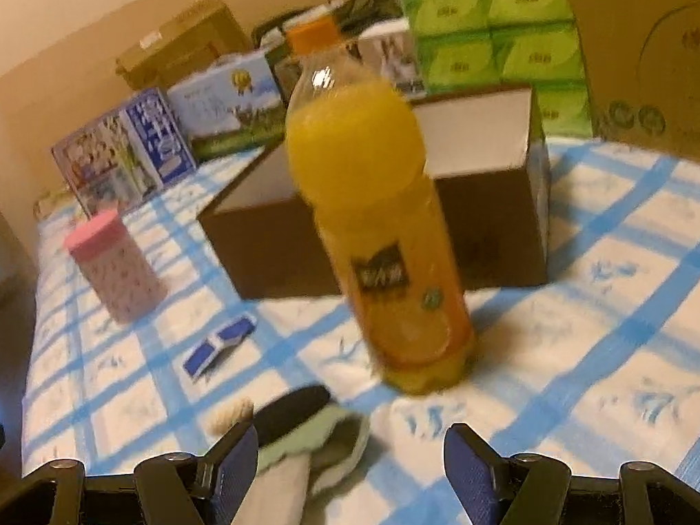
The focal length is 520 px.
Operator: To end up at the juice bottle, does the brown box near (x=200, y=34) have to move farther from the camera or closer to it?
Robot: Closer
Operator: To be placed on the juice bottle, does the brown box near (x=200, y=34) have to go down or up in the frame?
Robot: Down
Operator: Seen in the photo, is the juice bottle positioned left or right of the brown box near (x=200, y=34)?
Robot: Right
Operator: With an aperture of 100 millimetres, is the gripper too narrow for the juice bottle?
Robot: No
